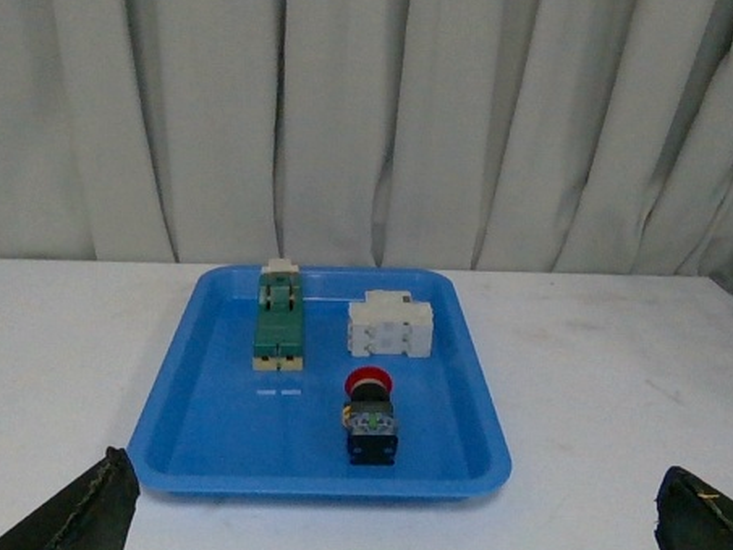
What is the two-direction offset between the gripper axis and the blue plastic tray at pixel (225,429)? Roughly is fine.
Shift 0.09 meters left and 0.26 meters down.

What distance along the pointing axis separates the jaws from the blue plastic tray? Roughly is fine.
0.33 meters forward.

